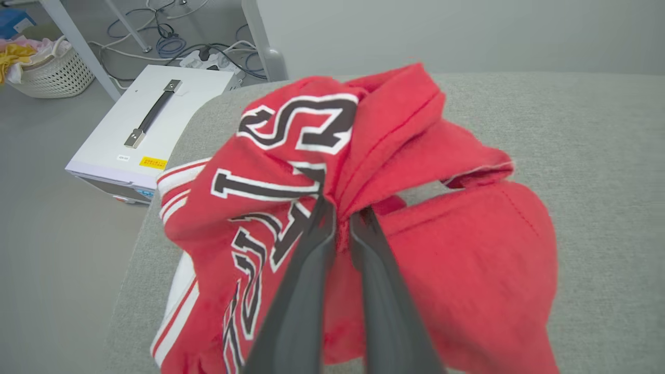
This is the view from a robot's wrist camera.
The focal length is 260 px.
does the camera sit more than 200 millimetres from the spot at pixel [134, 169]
yes
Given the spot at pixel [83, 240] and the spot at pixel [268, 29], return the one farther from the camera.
the spot at pixel [83, 240]
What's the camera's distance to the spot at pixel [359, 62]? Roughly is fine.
540 millimetres
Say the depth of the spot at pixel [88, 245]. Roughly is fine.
611 millimetres
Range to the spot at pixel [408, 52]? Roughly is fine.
510 millimetres
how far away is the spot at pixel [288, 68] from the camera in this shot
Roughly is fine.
570 millimetres
